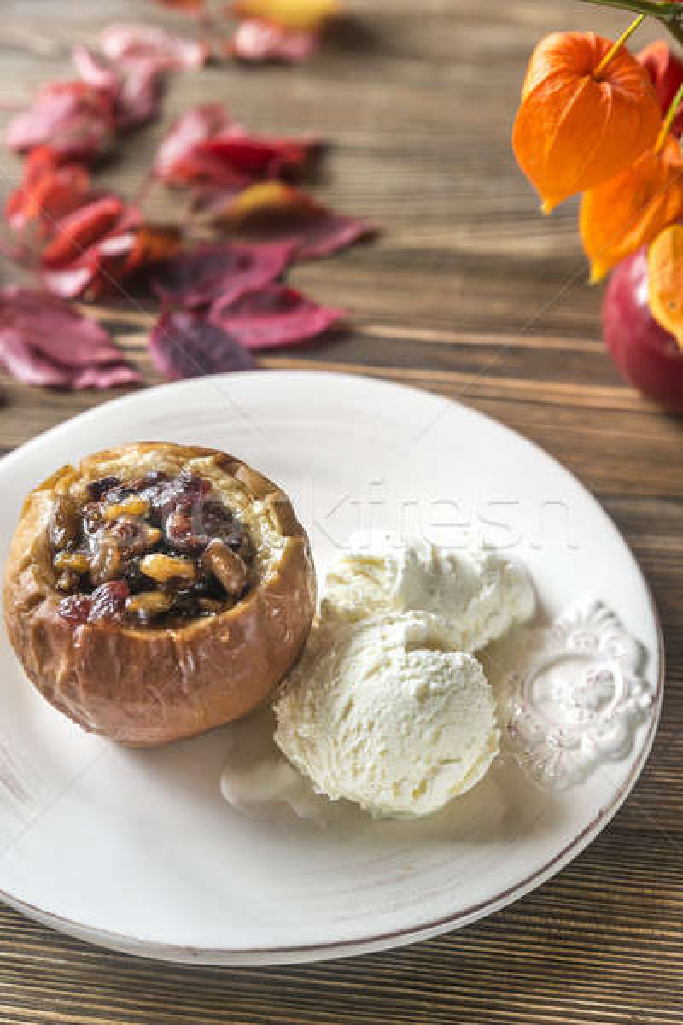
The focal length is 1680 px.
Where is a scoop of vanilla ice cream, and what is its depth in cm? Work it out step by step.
Location: (388, 714)
Edges: (280, 692), (497, 738)
Apparent span = √((497 - 280)² + (738 - 692)²) = 222 px
Physical span ≈ 5.1 cm
Depth = focal length · physical span / apparent span = 1680 · 5.1 / 222 = 38.6 cm
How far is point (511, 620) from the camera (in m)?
0.422
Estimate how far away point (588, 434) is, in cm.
51.1
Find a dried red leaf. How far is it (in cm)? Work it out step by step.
Location: (286, 219)
Edges: (198, 200), (369, 234)
Apparent span = √((369 - 198)² + (234 - 200)²) = 174 px
Physical span ≈ 6.1 cm
Depth = focal length · physical span / apparent span = 1680 · 6.1 / 174 = 58.9 cm
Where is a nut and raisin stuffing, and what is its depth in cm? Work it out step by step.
Location: (147, 550)
Edges: (53, 552), (250, 549)
Apparent span = √((250 - 53)² + (552 - 549)²) = 197 px
Physical span ≈ 4.6 cm
Depth = focal length · physical span / apparent span = 1680 · 4.6 / 197 = 39.2 cm
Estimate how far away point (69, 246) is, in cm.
56.2
